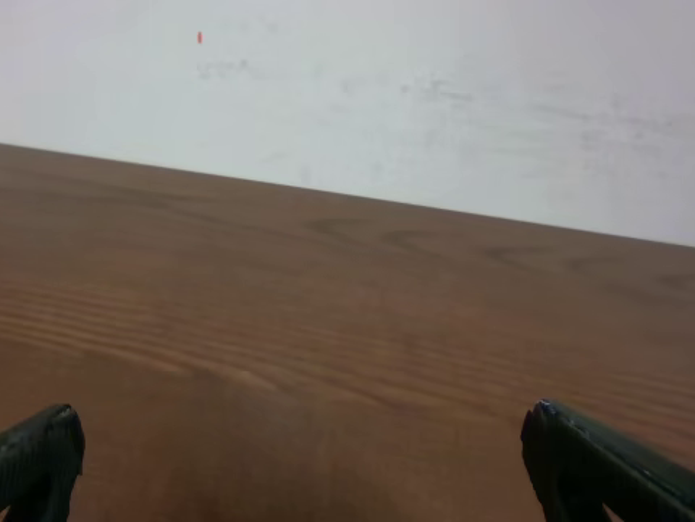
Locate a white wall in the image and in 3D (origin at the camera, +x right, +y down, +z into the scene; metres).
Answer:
(419, 100), at (0.081, -0.184, 0.551)

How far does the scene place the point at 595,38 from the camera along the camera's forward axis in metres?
0.515

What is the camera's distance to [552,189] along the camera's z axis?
599 mm

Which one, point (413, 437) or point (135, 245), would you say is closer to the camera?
point (413, 437)

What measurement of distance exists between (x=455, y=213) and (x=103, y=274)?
418 mm

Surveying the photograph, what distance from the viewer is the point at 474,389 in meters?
0.351

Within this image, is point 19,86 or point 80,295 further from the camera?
point 19,86

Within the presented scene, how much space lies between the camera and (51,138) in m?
0.590

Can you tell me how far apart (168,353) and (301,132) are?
1.119 feet

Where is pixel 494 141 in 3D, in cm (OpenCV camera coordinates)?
(17.2, -14.1, 57.2)

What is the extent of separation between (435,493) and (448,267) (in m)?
0.260

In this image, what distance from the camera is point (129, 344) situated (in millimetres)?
328

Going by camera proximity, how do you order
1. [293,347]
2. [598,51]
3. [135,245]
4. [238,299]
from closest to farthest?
[293,347]
[238,299]
[135,245]
[598,51]

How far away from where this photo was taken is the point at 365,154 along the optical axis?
1.923 feet

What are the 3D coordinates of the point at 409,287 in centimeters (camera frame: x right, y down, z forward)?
(5.7, 2.5, 45.1)

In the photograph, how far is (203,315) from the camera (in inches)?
14.55

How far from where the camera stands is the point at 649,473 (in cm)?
7.0

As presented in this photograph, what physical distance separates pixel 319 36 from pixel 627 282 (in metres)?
0.426
